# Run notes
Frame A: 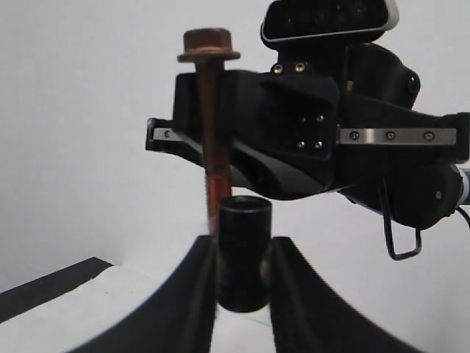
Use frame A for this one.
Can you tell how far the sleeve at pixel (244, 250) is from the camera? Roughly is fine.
approx. 10 centimetres
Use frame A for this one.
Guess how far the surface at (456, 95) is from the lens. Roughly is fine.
approx. 52 centimetres
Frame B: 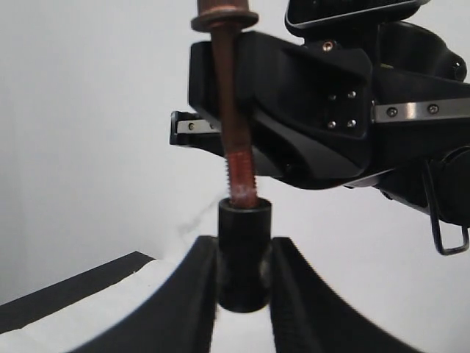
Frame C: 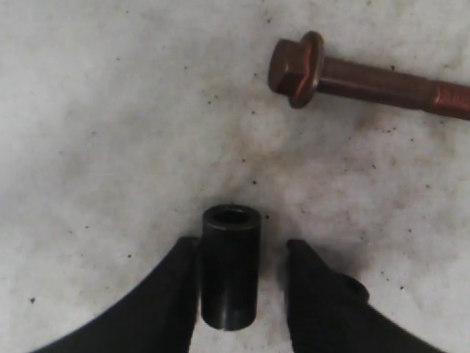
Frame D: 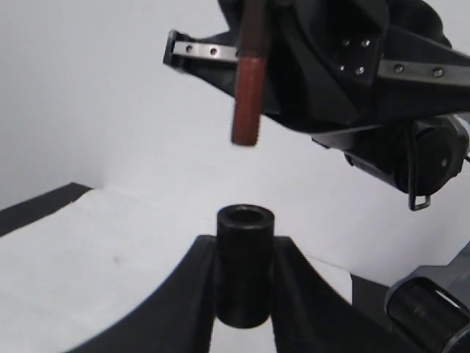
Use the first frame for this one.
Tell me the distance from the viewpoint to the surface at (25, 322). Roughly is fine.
approx. 60 centimetres
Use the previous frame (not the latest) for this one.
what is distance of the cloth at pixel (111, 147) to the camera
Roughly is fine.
approx. 11 centimetres
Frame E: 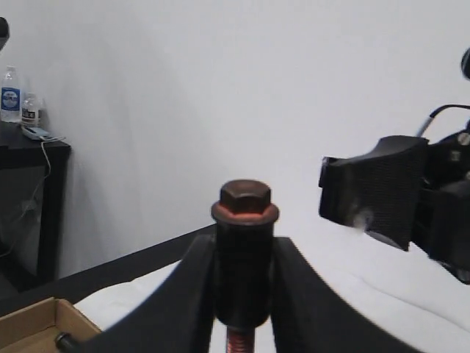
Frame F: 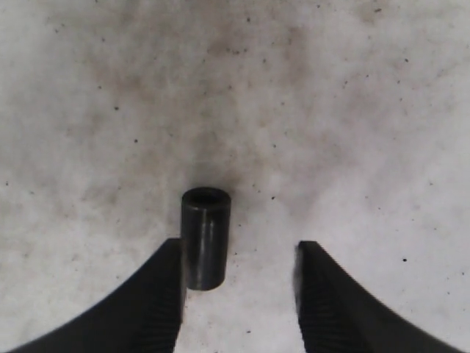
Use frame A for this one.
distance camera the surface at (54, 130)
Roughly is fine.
approx. 84 centimetres
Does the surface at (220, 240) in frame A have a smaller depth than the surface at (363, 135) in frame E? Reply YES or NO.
YES
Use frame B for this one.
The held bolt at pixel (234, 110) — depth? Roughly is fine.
approx. 11 centimetres
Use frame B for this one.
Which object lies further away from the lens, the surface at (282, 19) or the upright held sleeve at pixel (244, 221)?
the surface at (282, 19)
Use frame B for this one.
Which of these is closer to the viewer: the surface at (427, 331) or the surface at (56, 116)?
the surface at (427, 331)
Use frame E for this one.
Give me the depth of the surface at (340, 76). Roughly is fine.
approx. 69 centimetres
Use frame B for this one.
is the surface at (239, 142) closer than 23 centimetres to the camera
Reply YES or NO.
YES
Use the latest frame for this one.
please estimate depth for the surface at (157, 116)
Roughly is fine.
approx. 12 centimetres
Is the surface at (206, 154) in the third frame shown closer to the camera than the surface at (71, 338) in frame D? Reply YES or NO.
YES
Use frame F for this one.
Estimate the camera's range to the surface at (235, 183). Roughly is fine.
approx. 14 centimetres
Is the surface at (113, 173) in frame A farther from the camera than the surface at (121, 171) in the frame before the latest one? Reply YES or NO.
NO
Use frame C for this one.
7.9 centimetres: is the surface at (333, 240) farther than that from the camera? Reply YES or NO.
YES
